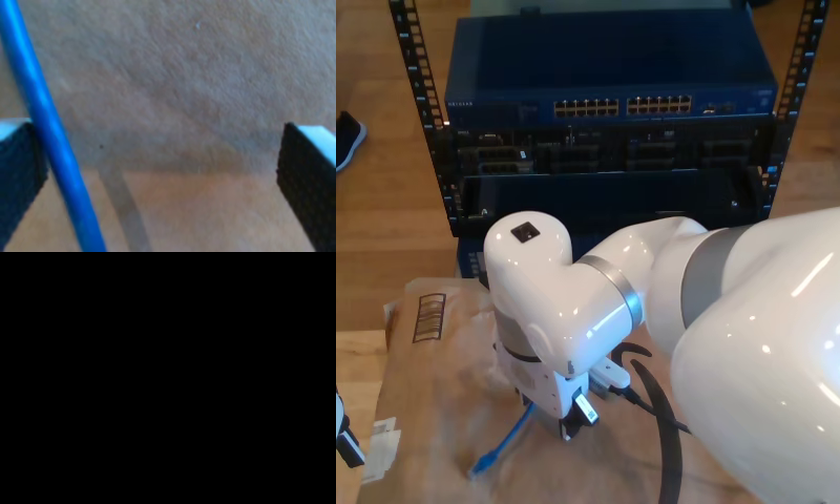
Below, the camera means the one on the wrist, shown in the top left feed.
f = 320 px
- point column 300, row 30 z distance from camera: 5.4 in.
